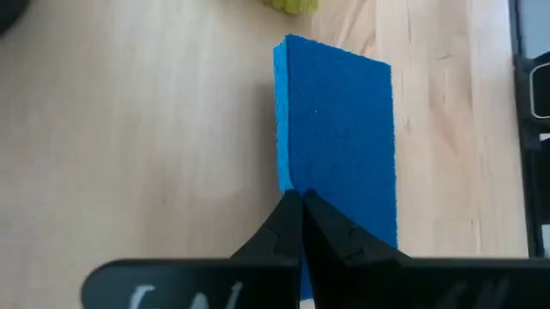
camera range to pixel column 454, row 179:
19.0 centimeters
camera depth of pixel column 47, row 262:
9.7 centimeters
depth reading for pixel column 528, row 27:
25.1 centimeters
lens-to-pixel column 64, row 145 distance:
10.4 centimeters
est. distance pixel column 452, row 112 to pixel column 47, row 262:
24.0 centimeters
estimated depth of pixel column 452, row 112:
19.8 centimeters
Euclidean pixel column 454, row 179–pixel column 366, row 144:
10.7 centimeters
